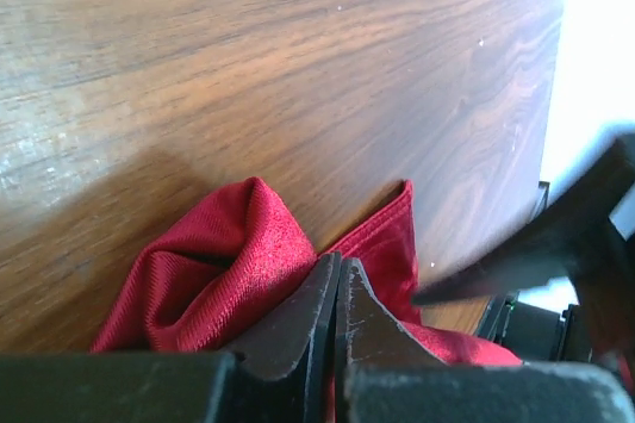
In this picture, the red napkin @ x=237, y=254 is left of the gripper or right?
Left
